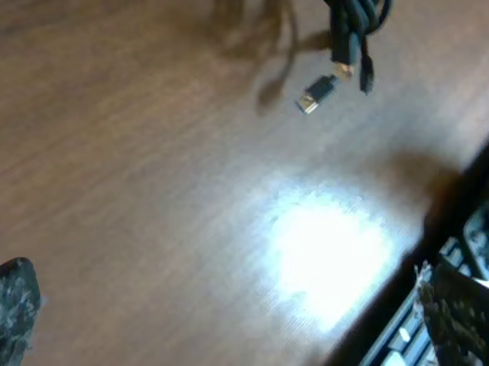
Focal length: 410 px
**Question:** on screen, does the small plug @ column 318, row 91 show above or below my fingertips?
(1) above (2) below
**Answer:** 1

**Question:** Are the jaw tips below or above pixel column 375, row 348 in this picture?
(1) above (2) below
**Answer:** 1

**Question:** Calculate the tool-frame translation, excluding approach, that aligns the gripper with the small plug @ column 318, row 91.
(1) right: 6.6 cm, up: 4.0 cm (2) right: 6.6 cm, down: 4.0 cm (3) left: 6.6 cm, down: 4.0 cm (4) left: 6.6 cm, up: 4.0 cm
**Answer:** 2

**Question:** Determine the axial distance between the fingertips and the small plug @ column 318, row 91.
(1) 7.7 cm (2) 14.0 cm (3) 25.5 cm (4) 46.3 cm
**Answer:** 3

